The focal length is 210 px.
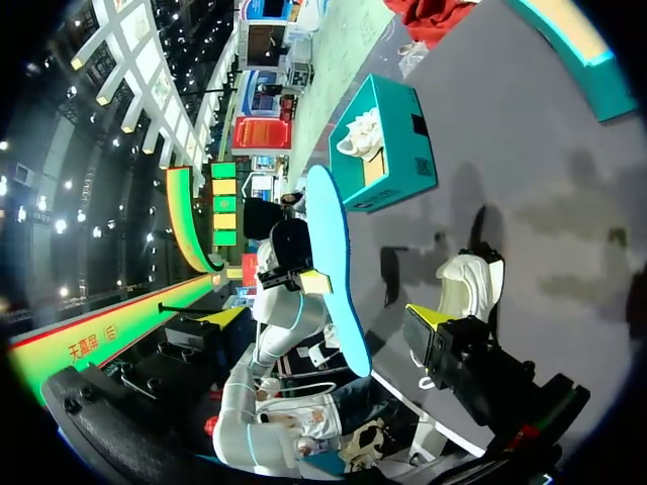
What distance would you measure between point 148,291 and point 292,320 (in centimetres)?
777.5

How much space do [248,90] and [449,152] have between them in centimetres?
866.2

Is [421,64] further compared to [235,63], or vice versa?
[235,63]

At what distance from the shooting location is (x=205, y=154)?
24.022 feet

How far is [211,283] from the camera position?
7.582 meters

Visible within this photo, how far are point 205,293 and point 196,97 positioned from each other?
7977 mm

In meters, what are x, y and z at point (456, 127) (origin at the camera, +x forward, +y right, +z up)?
(0.359, 0.275, 0.225)

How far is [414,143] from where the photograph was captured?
43.0 centimetres

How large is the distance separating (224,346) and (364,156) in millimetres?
729

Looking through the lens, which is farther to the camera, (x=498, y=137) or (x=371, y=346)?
(x=371, y=346)

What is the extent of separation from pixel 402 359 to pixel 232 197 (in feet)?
26.460

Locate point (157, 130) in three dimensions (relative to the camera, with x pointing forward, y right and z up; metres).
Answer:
(4.812, -5.684, 3.384)

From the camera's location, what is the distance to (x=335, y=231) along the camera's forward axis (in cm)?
20.9

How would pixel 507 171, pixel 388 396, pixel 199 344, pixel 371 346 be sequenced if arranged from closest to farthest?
pixel 199 344 < pixel 507 171 < pixel 371 346 < pixel 388 396

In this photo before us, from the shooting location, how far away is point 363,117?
55.6 centimetres

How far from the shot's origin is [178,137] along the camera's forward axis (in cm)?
595.7

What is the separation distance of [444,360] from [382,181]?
40.5 centimetres

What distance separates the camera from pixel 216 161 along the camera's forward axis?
738.3cm

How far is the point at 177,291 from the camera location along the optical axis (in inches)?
239.85

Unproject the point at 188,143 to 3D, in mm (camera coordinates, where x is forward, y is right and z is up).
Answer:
(6545, -5441, 3454)

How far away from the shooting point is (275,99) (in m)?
6.763

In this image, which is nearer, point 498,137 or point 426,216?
point 498,137

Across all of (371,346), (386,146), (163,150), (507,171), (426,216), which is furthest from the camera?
(163,150)
